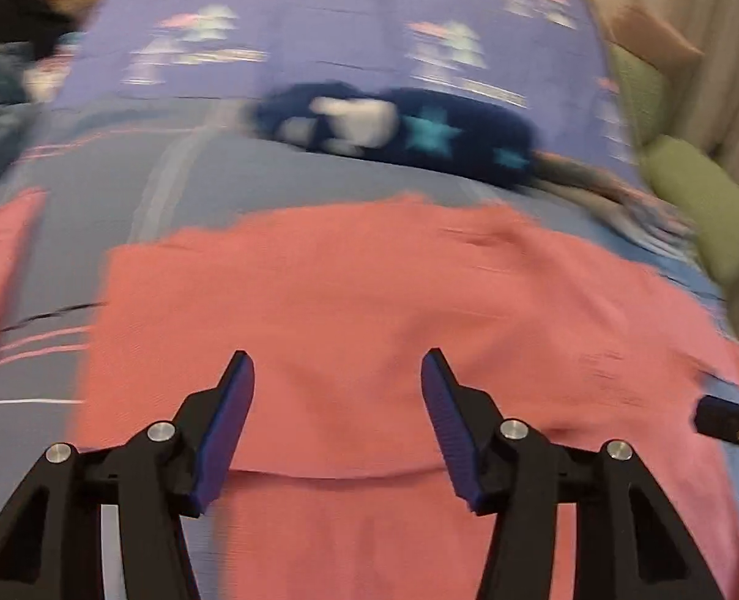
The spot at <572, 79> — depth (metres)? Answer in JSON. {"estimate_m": 0.787}
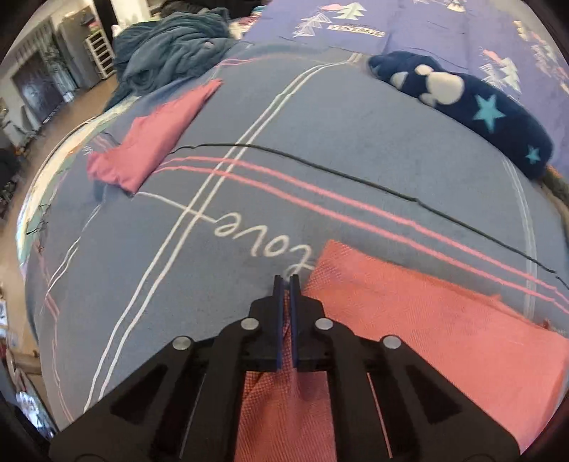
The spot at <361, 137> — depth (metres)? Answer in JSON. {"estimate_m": 0.173}
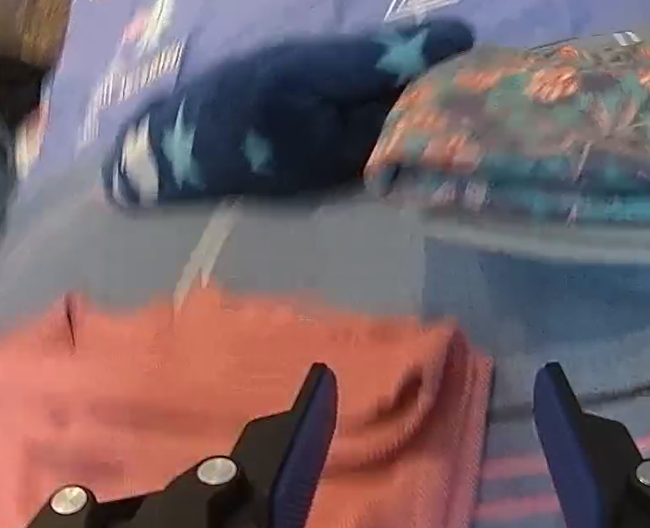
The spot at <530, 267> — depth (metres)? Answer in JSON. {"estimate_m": 0.178}
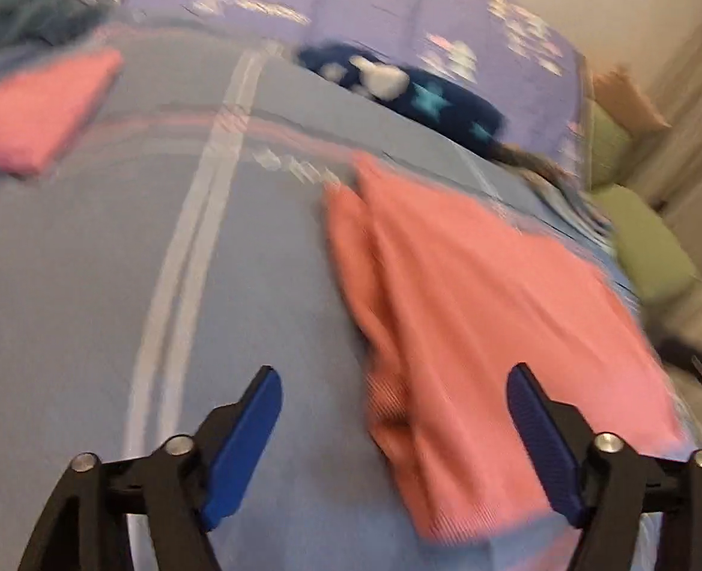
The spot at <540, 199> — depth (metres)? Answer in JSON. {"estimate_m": 0.523}
